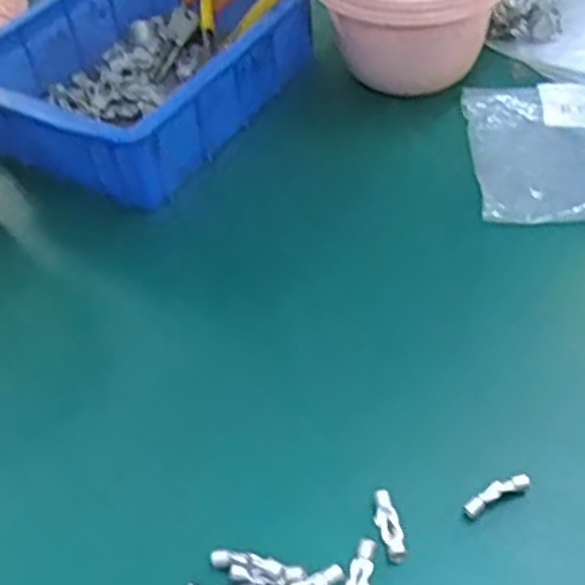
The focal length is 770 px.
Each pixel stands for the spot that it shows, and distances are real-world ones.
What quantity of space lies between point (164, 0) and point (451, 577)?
56.1 centimetres

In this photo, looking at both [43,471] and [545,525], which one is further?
[43,471]

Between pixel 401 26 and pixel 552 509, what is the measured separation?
36.0 centimetres

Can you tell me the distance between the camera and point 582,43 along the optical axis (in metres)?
0.638

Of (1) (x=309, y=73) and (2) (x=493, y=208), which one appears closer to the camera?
(2) (x=493, y=208)

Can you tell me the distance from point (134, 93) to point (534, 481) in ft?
1.423

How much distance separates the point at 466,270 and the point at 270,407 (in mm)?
156

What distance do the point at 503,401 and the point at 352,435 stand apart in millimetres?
88

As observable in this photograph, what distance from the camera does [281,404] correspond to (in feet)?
1.438

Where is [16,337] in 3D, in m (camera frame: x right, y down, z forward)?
(-0.168, 0.028, 0.486)

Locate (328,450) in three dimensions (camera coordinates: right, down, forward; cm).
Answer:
(1.9, 8.5, 40.9)

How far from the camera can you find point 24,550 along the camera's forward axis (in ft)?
1.306

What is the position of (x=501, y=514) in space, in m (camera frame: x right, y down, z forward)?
(0.104, 0.111, 0.371)

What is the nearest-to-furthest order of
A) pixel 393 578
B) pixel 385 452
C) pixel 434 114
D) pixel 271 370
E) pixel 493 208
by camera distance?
pixel 393 578 → pixel 385 452 → pixel 271 370 → pixel 493 208 → pixel 434 114

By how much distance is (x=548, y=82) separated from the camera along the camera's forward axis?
2.035ft

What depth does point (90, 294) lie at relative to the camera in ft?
1.675

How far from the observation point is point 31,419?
1.462 ft

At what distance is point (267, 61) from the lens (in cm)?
60.2

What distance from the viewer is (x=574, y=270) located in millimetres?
478

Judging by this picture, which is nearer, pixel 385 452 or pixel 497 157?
pixel 385 452

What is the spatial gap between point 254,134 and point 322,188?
0.081 metres

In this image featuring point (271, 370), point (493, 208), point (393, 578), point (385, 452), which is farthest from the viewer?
point (493, 208)

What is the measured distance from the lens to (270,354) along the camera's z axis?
0.467 m
